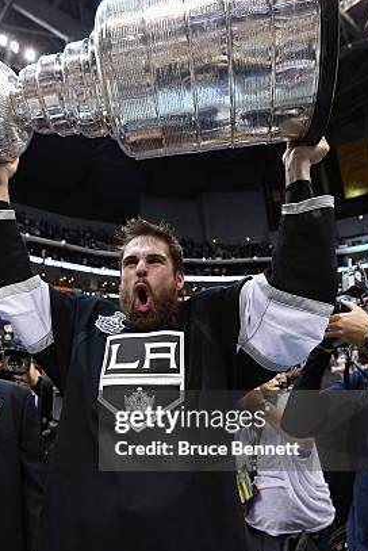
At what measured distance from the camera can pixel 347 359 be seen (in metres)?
1.89

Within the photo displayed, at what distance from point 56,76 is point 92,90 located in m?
0.09

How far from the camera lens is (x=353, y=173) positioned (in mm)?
18780

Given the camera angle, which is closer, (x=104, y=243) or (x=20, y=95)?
(x=20, y=95)

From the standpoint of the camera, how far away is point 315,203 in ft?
3.29

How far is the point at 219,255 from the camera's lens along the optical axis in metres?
23.6

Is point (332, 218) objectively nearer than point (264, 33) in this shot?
No

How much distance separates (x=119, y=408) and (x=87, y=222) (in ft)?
77.9

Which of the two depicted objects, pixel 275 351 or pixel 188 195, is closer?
pixel 275 351

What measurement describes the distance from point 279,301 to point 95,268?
22.4 metres

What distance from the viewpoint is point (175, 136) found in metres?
0.92

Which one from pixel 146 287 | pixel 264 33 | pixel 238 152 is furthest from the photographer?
pixel 238 152

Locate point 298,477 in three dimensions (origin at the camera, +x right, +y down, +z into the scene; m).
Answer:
(0.54, 0.96, 2.17)

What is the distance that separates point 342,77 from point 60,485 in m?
15.8

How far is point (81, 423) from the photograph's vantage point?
108 centimetres

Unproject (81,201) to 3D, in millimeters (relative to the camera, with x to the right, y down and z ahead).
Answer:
(-5165, -3738, 22903)

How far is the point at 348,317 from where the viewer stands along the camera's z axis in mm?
1496

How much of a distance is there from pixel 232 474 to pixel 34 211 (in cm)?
2260

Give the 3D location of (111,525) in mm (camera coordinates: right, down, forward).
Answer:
(-153, 529, 938)

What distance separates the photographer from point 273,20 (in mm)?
827

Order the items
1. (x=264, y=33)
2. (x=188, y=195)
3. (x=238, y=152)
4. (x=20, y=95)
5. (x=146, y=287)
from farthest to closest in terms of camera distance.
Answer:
(x=188, y=195), (x=238, y=152), (x=146, y=287), (x=20, y=95), (x=264, y=33)

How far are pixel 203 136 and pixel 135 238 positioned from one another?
49cm

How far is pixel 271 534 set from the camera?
2130 millimetres
